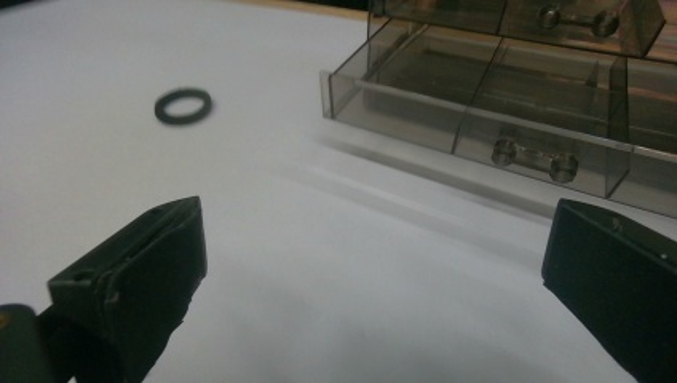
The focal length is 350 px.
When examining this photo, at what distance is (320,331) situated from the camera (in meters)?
0.152

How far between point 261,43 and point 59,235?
28.3cm

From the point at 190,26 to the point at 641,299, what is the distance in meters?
0.508

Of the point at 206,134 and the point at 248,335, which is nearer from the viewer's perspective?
the point at 248,335

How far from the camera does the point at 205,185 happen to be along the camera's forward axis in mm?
221

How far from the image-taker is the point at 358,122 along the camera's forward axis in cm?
20.3

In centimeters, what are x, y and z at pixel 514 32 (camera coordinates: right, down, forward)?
(10.0, -9.0, 19.5)

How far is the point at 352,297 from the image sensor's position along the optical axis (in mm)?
163

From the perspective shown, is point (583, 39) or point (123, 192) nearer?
point (583, 39)

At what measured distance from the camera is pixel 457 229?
191mm

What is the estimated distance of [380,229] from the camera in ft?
0.630

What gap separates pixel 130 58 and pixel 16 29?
0.747 feet

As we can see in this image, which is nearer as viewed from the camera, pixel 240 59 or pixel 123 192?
pixel 123 192

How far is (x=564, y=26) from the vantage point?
0.182 m

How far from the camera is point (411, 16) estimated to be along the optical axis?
21.9cm

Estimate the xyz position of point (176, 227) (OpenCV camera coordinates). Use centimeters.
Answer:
(-3.4, 0.8, 7.3)

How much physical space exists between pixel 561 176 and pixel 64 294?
0.180 meters

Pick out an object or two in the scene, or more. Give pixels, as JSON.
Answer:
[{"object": "ring", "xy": [184, 106]}]
